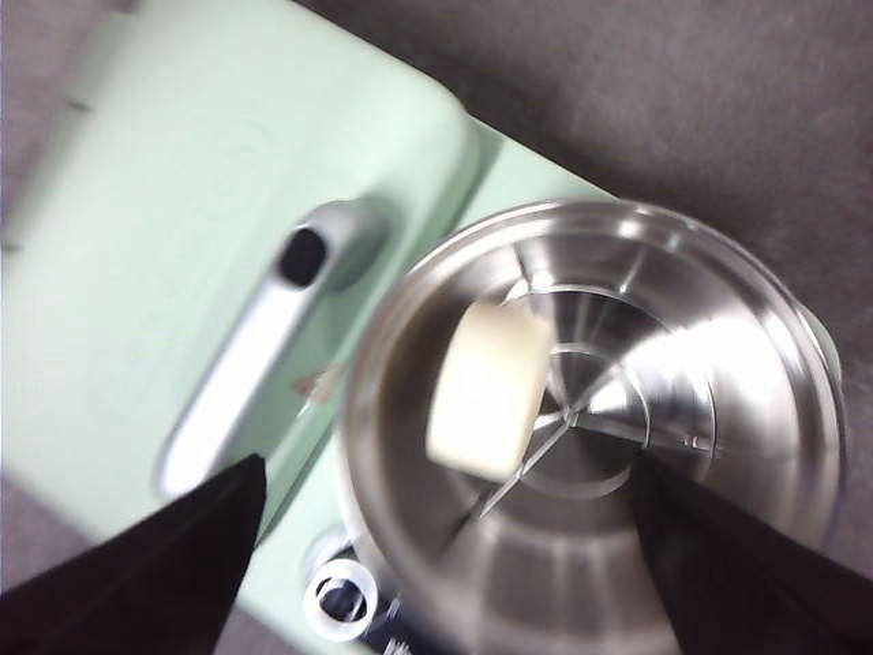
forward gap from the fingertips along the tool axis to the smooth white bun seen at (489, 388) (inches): 3
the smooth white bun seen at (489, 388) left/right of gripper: right
